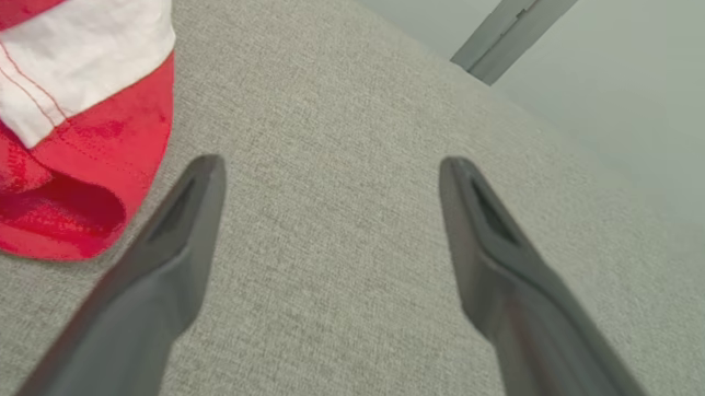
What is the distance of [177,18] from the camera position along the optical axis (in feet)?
0.888

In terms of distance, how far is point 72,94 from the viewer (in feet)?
0.572

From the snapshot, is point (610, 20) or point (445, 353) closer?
point (445, 353)

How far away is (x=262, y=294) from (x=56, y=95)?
0.103 m

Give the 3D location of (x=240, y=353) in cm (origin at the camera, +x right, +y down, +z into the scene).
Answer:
(-4.0, 5.5, 19.1)

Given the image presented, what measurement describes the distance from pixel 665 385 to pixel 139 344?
12.76 inches

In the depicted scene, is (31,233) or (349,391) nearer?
(31,233)

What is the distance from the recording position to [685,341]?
351 mm

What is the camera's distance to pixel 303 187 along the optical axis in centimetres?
24.9

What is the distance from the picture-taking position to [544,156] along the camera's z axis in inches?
16.18

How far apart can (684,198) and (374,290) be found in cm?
81.0

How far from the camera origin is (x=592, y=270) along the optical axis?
342mm

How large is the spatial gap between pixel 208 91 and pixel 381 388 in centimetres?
15.3

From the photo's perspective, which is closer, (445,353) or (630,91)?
(445,353)

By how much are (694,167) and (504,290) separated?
0.897 m

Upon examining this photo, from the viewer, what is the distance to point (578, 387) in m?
0.066

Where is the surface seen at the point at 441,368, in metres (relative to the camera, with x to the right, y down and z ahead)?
(0.037, 0.071, 0.235)

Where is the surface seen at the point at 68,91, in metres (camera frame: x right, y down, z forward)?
(-0.097, -0.036, 0.173)

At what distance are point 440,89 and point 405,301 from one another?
198 mm

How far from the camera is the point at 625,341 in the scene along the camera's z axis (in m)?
0.315

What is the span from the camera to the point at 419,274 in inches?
10.14

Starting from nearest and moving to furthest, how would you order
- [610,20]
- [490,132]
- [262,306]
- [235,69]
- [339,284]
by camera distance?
[262,306]
[339,284]
[235,69]
[490,132]
[610,20]

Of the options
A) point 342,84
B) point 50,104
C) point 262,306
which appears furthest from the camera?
point 342,84
